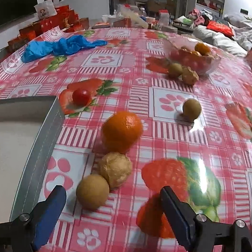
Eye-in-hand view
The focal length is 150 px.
Any idea how wide the husked fruit at (115, 172) is? Give it in mm.
=> It's about 26 millimeters across.
Let me know the depth of the tan round fruit at (92, 191). Give it in mm.
=> Around 101 millimeters.
From the tan round fruit at (92, 191), how far is the husked fruit at (115, 172)? Give it in mm.
=> My estimate is 22 millimeters.
